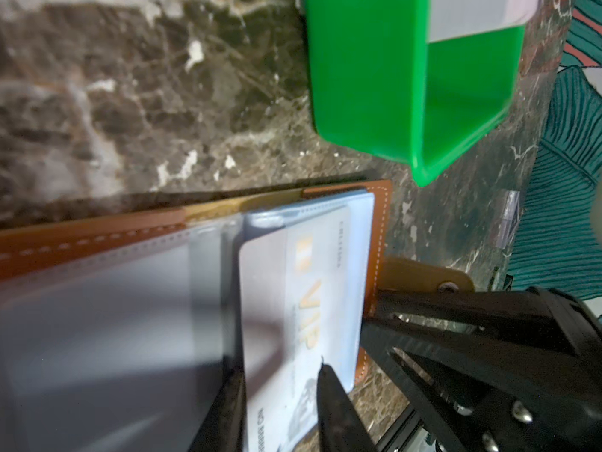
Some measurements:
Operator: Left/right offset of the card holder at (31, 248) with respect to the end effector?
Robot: Around 4.7 cm to the left.
